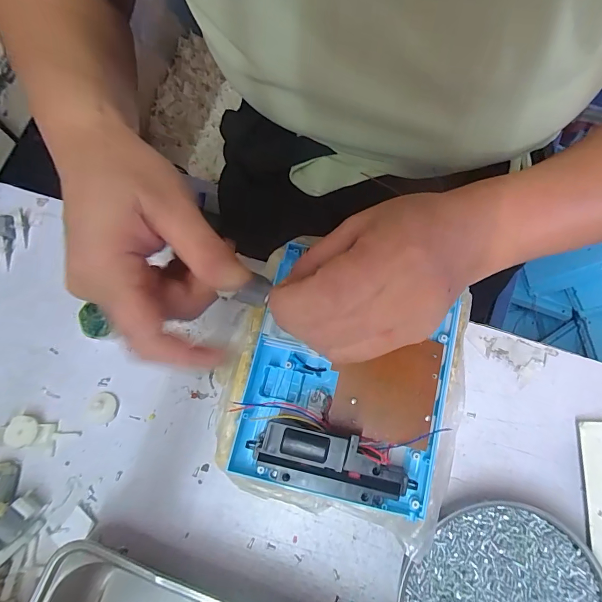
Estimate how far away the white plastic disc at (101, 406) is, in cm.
29.4
